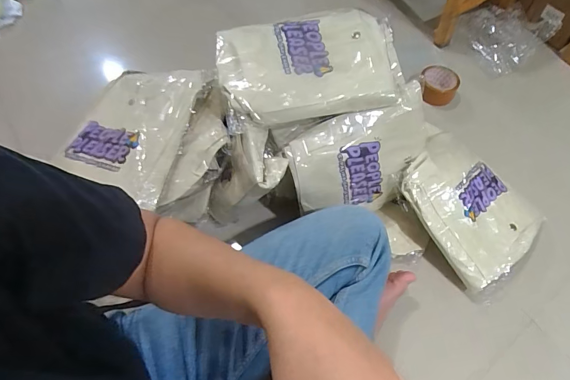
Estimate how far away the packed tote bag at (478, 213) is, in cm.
67.0
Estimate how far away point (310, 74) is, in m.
0.551
